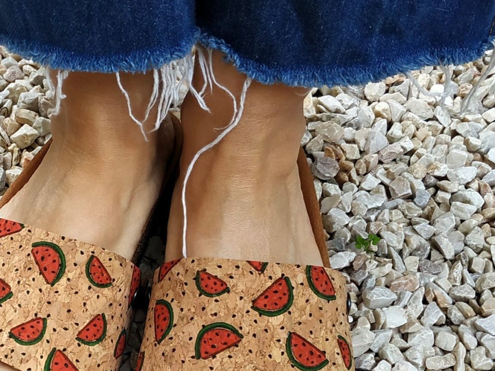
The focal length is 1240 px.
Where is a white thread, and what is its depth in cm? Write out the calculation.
Position in the image: (222, 133)
Opposite edges: (184, 258), (212, 56)
Apparent size = sqrt((212 - 184)**2 + (258 - 56)**2) = 204 px
Actual size ~ 9.5 cm
Depth = focal length * actual size / apparent size = 1240 * 9.5 / 204 = 57.7 cm
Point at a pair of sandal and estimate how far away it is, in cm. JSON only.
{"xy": [172, 364], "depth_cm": 61.5}
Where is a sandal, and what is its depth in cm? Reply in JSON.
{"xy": [241, 364], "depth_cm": 60.8}
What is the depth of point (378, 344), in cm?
67.8
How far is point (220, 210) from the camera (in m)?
0.63
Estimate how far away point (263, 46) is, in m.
0.54
